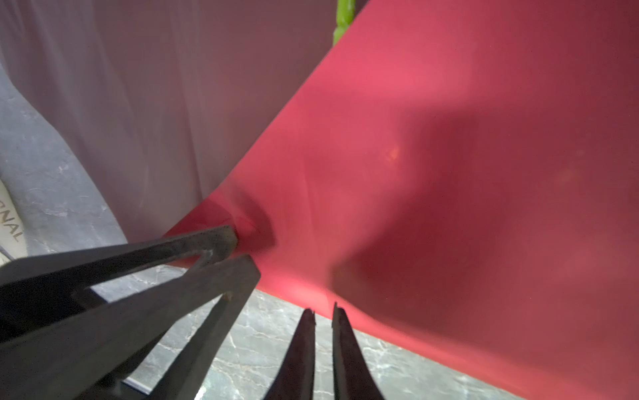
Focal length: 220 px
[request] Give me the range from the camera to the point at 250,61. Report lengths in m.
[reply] 0.088 meters.
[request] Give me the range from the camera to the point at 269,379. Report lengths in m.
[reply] 0.151 meters.
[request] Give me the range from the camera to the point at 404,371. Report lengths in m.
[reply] 0.113 meters.
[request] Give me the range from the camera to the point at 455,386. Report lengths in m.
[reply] 0.106 meters.
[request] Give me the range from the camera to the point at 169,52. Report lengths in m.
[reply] 0.099 meters.
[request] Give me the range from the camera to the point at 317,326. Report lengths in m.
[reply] 0.123 meters.
